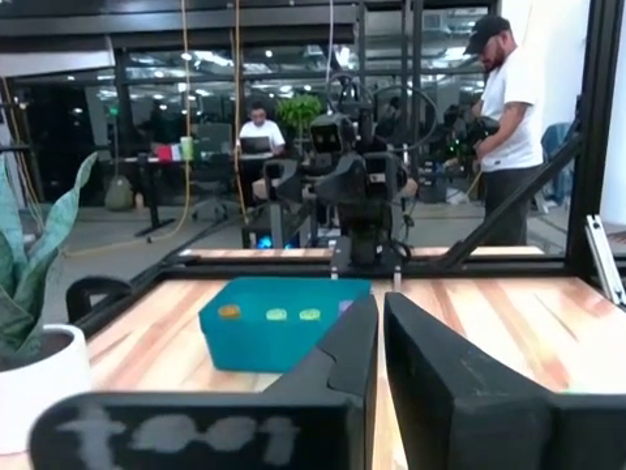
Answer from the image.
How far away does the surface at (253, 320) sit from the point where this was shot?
45.3 cm.
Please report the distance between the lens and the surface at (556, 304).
59.1 cm.
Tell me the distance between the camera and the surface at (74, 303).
66.9 cm.
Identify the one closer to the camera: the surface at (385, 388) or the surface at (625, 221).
The surface at (385, 388).
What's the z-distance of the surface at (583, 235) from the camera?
66.6 cm.
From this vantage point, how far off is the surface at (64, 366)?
39.0 cm.
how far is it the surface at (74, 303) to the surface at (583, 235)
81.8 cm.
